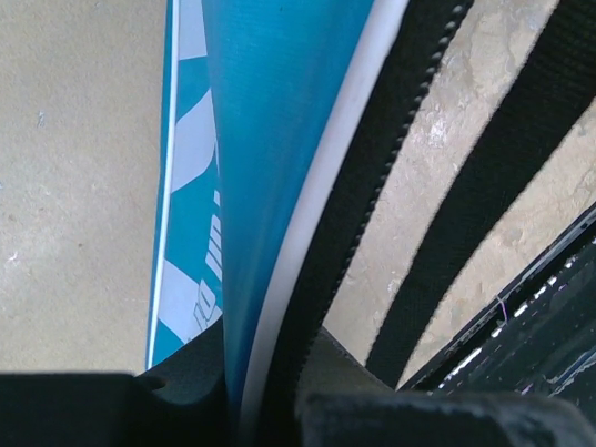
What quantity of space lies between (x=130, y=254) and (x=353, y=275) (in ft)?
0.382

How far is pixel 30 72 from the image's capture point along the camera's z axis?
0.679 ft

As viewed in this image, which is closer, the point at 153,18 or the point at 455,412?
the point at 455,412

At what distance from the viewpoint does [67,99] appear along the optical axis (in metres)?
0.212

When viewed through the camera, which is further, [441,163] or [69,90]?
[441,163]

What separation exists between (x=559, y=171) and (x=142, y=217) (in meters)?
0.235

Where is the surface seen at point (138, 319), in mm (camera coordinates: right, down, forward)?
(-80, 48, 241)

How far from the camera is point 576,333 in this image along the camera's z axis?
0.298m

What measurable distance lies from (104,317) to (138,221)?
2.04 inches

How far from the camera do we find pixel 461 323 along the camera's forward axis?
11.18 inches

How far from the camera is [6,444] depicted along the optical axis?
31mm

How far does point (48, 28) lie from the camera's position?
205mm

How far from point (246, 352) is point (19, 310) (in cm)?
19.9

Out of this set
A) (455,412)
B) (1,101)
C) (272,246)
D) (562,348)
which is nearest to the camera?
(455,412)

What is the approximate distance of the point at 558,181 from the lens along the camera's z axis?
0.278 metres

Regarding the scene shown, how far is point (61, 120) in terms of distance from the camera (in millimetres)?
214

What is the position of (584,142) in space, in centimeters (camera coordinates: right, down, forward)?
(16.8, -4.8, 27.5)

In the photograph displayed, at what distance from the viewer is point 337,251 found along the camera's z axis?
6.4 cm

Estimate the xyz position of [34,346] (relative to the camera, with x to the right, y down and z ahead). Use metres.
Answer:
(-0.128, 0.060, 0.233)

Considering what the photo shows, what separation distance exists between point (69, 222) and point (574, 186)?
27.9 cm

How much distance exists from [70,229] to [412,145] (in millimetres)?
176

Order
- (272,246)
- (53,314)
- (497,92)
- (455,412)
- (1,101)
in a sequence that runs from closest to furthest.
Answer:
(455,412), (272,246), (1,101), (53,314), (497,92)

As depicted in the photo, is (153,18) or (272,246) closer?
(272,246)
